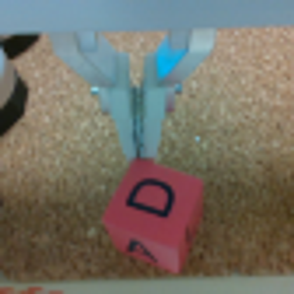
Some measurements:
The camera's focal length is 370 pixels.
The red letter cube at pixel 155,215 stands 36 millimeters high.
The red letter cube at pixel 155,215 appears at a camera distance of 157 millimeters.
